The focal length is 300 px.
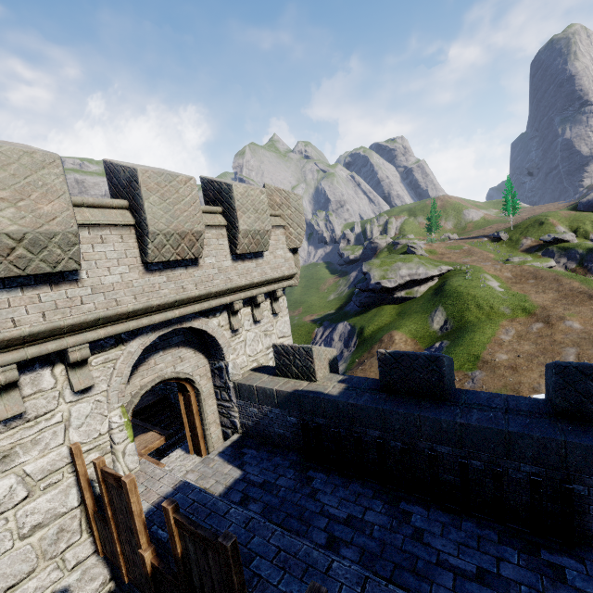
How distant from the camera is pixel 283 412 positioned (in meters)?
7.66

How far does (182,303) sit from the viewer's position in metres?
6.96

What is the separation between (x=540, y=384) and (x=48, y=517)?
29685 mm

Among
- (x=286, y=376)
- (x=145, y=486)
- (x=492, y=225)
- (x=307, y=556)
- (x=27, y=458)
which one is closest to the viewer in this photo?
(x=307, y=556)

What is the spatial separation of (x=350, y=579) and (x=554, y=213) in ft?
245

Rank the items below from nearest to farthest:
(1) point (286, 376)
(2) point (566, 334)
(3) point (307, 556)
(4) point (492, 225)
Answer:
(3) point (307, 556) → (1) point (286, 376) → (2) point (566, 334) → (4) point (492, 225)

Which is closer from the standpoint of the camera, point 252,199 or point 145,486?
point 145,486

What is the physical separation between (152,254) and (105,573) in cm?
632

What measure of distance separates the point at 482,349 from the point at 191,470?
97.4 feet

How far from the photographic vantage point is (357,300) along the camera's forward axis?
5388 cm

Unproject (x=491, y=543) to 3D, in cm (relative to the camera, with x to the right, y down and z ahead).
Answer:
(315, 398, 478)

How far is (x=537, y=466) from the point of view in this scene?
187 inches

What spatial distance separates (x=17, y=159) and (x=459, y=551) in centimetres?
891

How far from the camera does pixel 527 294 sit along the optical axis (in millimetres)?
35875

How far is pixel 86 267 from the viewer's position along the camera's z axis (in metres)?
5.32

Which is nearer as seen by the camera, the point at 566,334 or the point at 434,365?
the point at 434,365

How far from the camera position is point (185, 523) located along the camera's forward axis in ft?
11.2

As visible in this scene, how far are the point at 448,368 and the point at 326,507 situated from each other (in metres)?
3.76

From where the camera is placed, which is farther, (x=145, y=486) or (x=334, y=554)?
(x=145, y=486)

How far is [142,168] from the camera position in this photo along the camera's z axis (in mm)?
5727

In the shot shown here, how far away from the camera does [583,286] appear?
33.8 m

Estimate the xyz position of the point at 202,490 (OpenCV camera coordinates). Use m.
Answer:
(-1.71, 3.52, 5.38)

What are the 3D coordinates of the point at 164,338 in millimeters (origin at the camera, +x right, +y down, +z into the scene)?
(-3462, 1105, 7773)
